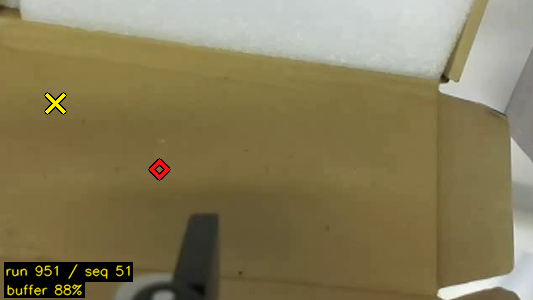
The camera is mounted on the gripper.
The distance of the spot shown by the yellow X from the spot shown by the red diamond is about 63 millimeters.
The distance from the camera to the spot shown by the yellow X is 317 millimeters.
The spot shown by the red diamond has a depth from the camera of 321 millimeters.
